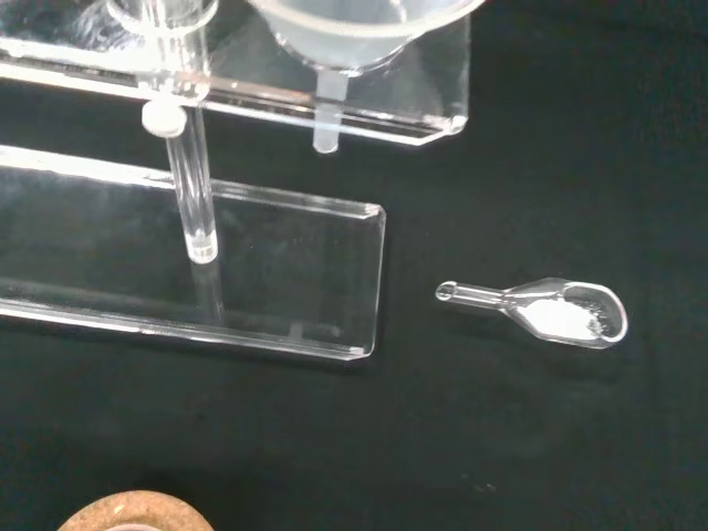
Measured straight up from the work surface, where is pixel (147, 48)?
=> About 179 mm.
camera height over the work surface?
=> About 340 mm.
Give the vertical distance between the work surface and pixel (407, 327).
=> About 0 mm.
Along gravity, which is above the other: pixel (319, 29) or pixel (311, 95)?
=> Pixel (319, 29).
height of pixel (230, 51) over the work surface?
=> About 179 mm.
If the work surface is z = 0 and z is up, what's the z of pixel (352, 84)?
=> About 181 mm.
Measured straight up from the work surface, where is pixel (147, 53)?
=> About 178 mm.
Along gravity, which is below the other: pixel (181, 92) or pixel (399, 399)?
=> Pixel (399, 399).
